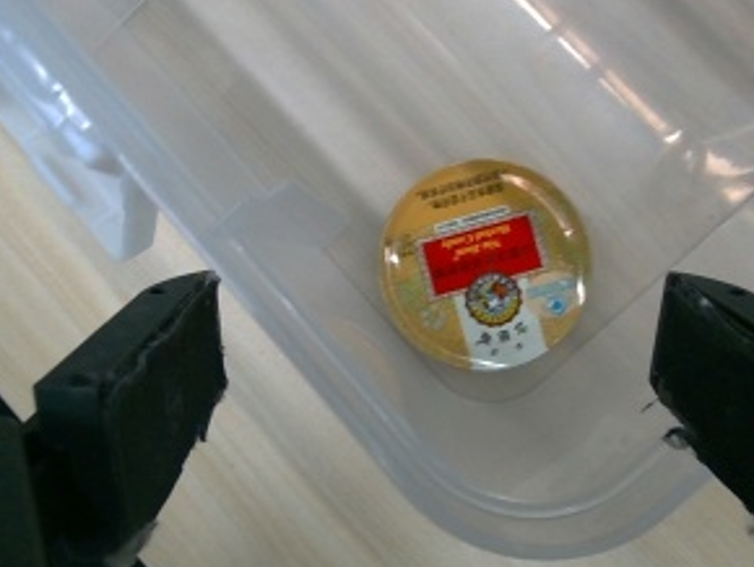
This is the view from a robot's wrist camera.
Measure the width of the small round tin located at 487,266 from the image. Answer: roughly 6.6 cm
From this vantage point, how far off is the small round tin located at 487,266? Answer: roughly 18.3 cm
